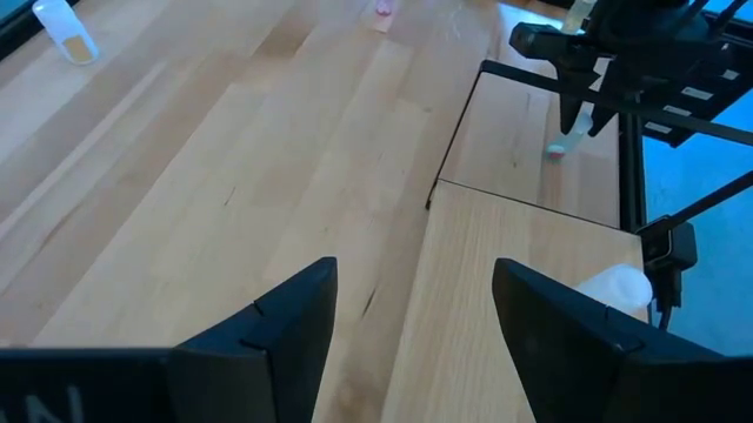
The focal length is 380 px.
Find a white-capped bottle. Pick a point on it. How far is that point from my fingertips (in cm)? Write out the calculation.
Where the fingertips would meet: at (415, 281), depth ≈ 11.0 cm
White-capped bottle: at (72, 31), depth ≈ 41.1 cm
Ahead = object depth - fingertip depth = 41.1 - 11.0 = 30.1 cm
Right of the fingertips ≈ -34.5 cm
Down from the fingertips ≈ -22.0 cm
Distance = sqrt(ahead^2 + right^2 + down^2) = sqrt(30.1^2 + (-34.5)^2 + (-22.0)^2) = 50.8 cm
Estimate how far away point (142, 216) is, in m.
0.358
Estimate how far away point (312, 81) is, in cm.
46.8
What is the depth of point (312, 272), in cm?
9.5
